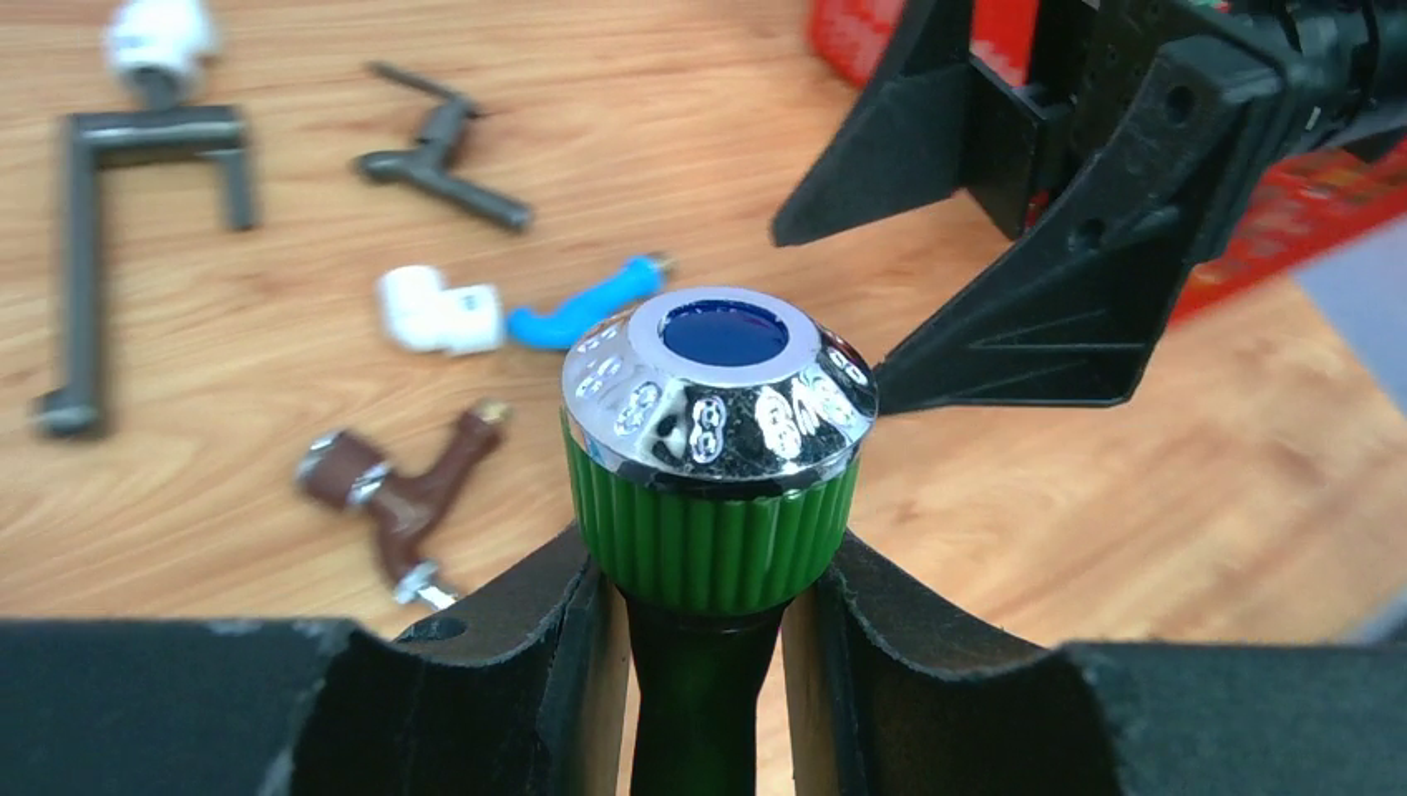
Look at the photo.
For someone standing behind the camera and facing the same way, is the chrome cap seen at [715, 388] to their left or right of the brown faucet seen at [349, 480]? Answer in JSON. -> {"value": "right"}
If the chrome cap seen at [715, 388] and the brown faucet seen at [349, 480] were packed in a box in reverse order from how the photo shows them, which side would the brown faucet seen at [349, 480] be on, left or right? Answer in JSON. -> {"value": "right"}
If the photo is revealed on screen with a downward wipe, which of the white elbow fitting seen at [437, 319] or the brown faucet seen at [349, 480] shows up first? Answer in JSON. -> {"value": "the white elbow fitting"}
If the lens is focused on the brown faucet seen at [349, 480], should I tell the photographer to turn the focus farther or nearer to sharpen the chrome cap seen at [715, 388]? Answer in JSON. -> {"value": "nearer"}
If you set aside whichever of the chrome cap seen at [715, 388] and the white elbow fitting seen at [437, 319] is farther from the camera, is the chrome cap seen at [715, 388] what remains? Answer in JSON. -> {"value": "yes"}
